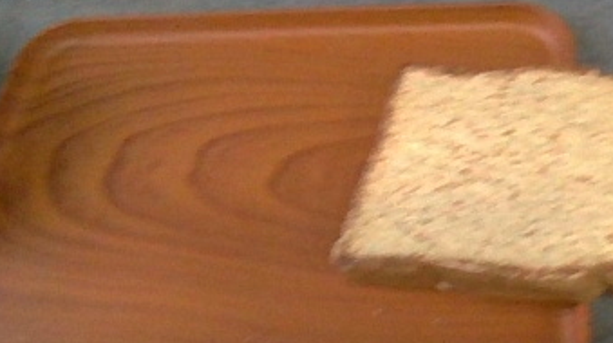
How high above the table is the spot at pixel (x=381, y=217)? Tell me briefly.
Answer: It's 18 mm up.
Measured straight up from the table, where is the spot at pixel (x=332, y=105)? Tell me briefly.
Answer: Its height is 0 mm.
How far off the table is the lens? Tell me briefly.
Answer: The camera is at 277 mm.
